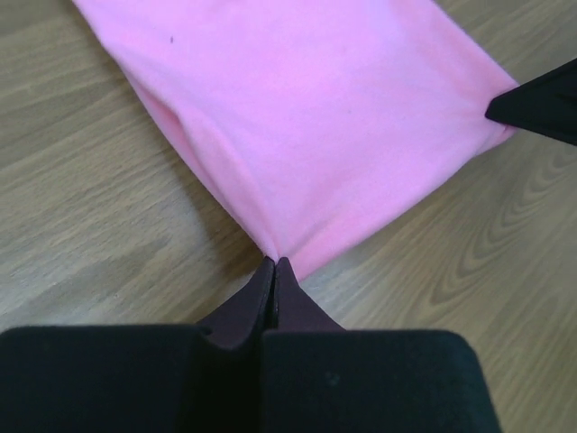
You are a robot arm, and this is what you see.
From the camera, how far is point 557,206?
A: 25.0 inches
B: 54.7 inches
C: 5.2 inches
D: 11.4 inches
Answer:
D
What's the depth to point 151,193?
A: 6.9 inches
B: 3.7 inches
Answer:
A
Guess how far point 297,300 is from the lens.
A: 1.9 inches
B: 3.7 inches
Answer:
B
Quick one: point 103,302 or point 560,206, which is farther out from the camera?
A: point 560,206
B: point 103,302
Answer:
A
Range to point 110,129?
A: 6.8 inches
B: 3.3 inches
C: 0.8 inches
D: 1.6 inches
Answer:
A
Please determine how far apart point 103,302 and point 151,193 are.
A: 1.1 inches
B: 2.2 inches
Answer:
B
